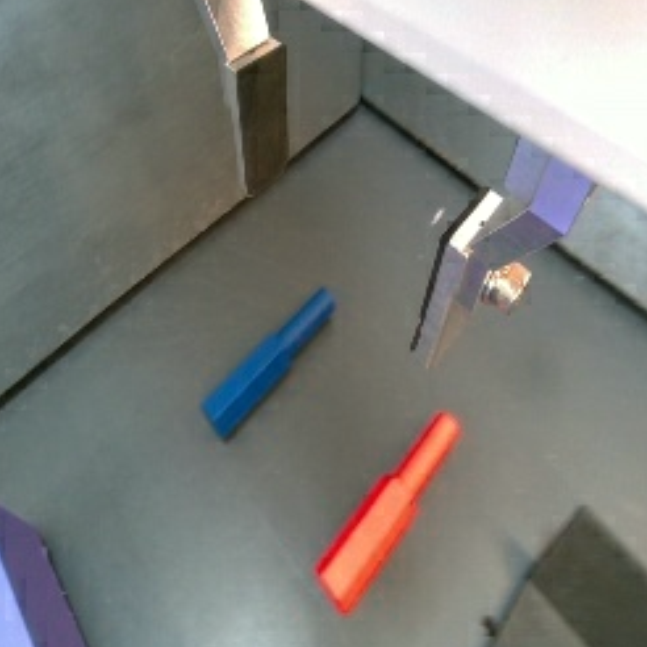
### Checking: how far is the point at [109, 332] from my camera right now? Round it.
Roughly 28 cm

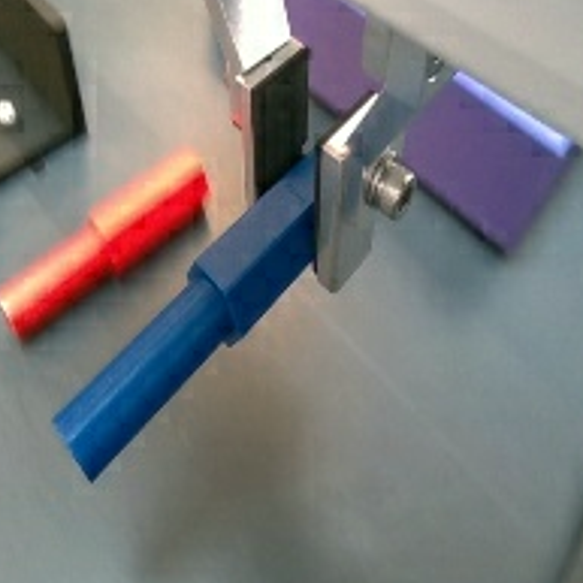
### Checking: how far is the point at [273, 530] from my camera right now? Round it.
Roughly 17 cm

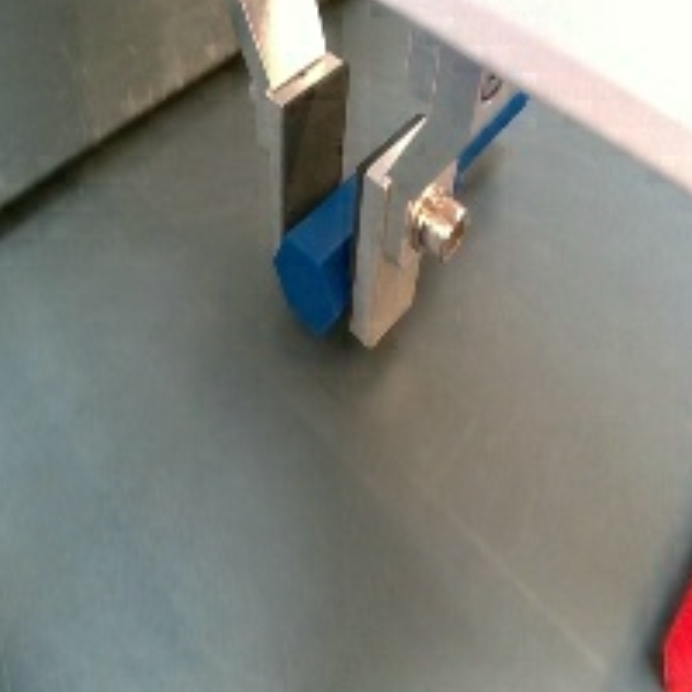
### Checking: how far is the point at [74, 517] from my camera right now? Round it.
Roughly 12 cm

